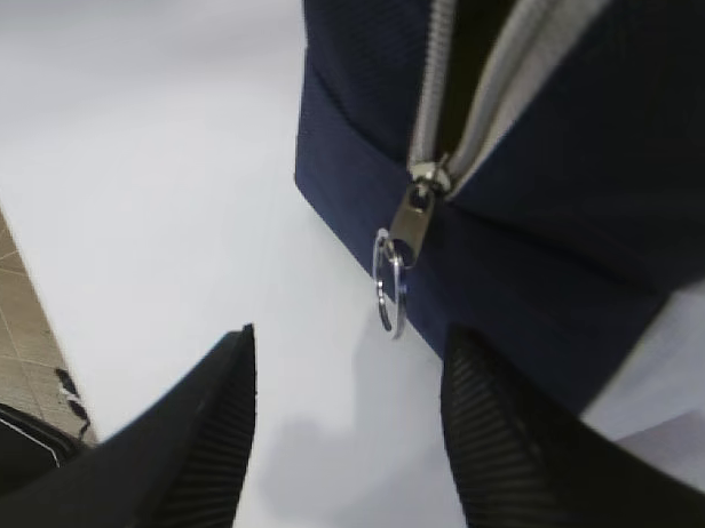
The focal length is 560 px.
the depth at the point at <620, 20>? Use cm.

7.1

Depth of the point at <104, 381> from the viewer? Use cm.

19.3

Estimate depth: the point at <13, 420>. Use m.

0.842

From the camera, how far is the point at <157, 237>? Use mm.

220

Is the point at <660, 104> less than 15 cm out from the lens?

yep

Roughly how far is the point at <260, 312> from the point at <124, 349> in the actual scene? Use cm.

4.8

